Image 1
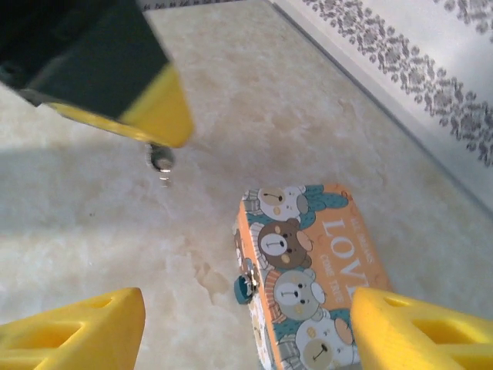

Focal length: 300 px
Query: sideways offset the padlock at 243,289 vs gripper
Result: left 0.3 cm
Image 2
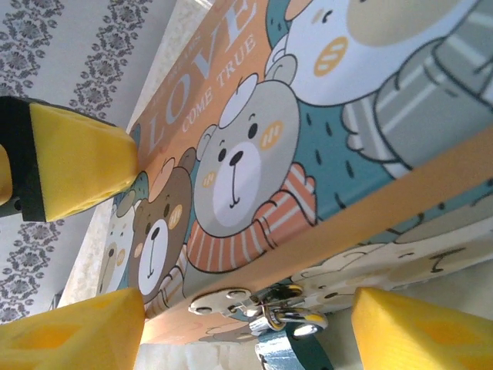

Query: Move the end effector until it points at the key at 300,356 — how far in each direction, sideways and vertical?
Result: right 1.9 cm; down 2.9 cm
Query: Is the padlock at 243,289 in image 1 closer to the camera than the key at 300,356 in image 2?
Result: no
